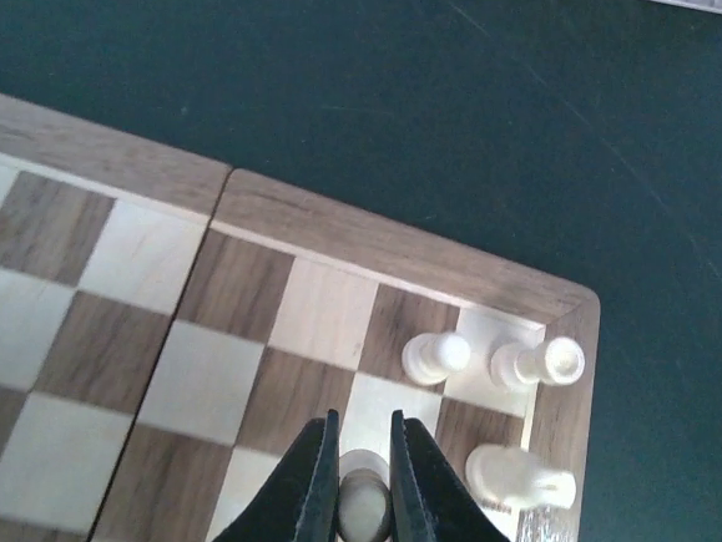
closest between the point at (99, 203) and the point at (702, 456)	point at (99, 203)
larger camera distance the point at (81, 138) or the point at (419, 148)	point at (419, 148)
the point at (207, 146) distance to camera (mm)	192
the point at (81, 138) distance from the point at (45, 118) (mm)	13
farther from lens, the point at (45, 118) or the point at (631, 525)	point at (631, 525)
